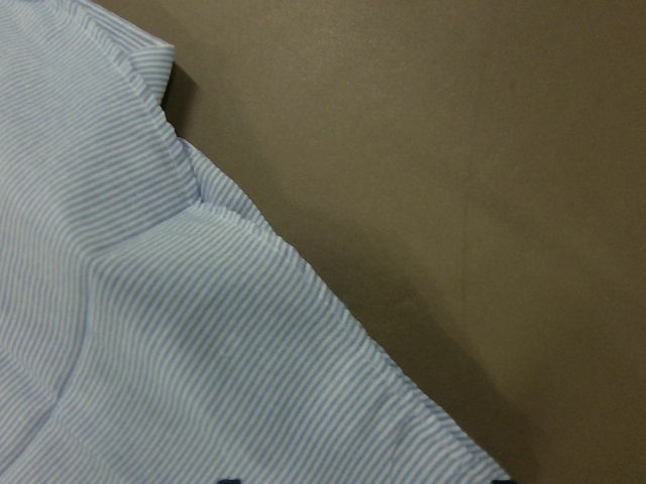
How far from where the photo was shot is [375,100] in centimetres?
18.2

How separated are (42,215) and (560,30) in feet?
0.64

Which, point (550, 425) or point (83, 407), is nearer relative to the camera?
point (550, 425)

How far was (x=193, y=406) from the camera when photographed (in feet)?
0.51

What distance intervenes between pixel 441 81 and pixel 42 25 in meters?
0.17

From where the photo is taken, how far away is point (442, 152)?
0.570 ft

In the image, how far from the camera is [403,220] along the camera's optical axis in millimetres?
174

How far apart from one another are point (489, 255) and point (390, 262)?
35 millimetres

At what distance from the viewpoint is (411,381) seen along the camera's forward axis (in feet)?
0.51

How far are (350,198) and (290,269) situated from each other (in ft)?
0.14

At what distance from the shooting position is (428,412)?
149 mm

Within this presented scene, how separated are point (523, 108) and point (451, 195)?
0.133 ft

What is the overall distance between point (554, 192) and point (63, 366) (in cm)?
19.6

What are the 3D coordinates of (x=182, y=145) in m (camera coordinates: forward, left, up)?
(0.184, 0.056, 0.037)

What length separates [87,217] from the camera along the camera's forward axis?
0.16 m

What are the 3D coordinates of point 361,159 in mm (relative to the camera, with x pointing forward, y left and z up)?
(181, -15, 31)

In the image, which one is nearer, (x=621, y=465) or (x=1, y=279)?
(x=621, y=465)

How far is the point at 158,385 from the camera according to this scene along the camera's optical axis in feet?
0.53

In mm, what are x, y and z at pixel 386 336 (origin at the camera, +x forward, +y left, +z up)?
(170, -23, -35)

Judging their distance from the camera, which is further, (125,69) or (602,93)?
(125,69)

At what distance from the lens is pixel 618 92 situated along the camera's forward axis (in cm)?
16.2
